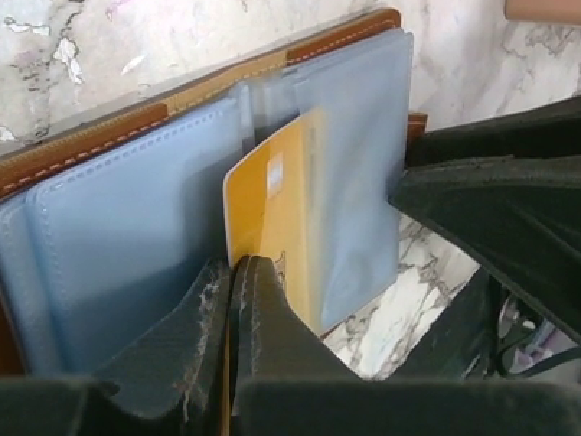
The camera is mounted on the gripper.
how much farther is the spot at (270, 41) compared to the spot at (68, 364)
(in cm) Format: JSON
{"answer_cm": 3.5}

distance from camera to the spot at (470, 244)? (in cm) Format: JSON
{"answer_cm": 20.3}

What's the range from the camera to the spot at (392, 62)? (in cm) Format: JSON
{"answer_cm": 19.2}

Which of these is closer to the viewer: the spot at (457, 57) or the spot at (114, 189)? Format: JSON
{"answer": "spot at (114, 189)"}

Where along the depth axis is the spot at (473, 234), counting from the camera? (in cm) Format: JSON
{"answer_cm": 20.1}

